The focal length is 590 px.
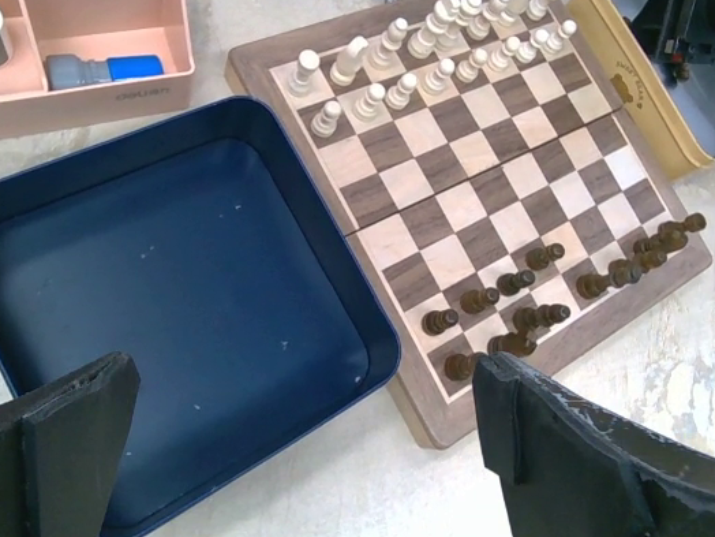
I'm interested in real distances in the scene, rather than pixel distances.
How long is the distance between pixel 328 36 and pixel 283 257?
0.157 metres

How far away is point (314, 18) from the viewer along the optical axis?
0.432 m

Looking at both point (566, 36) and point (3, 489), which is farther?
point (566, 36)

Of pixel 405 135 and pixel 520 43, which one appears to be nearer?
pixel 405 135

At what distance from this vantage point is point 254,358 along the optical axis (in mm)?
354

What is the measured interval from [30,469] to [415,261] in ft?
0.990

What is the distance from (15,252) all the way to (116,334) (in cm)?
7.3

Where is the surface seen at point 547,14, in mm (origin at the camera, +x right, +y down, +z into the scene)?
(154, -206, 476)

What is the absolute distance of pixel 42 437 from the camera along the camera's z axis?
98 millimetres

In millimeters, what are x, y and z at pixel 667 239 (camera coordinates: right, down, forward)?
(219, -20, 418)

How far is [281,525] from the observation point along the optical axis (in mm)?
337

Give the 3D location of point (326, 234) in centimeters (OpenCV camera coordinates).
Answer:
(-1.9, -2.0, 35.1)

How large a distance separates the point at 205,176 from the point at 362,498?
222 mm

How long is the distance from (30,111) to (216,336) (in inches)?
6.48

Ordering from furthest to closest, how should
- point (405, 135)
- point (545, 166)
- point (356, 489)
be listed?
1. point (545, 166)
2. point (405, 135)
3. point (356, 489)

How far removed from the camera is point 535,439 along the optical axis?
4.41 inches

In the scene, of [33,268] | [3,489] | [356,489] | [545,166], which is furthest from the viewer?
[545,166]

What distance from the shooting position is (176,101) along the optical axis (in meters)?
0.365

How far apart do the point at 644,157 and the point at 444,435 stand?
0.283 metres

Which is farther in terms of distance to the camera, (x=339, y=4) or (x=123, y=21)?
(x=339, y=4)

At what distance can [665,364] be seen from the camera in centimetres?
46.0

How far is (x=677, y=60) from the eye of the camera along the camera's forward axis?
443 mm

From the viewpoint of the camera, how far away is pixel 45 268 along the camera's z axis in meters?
0.328
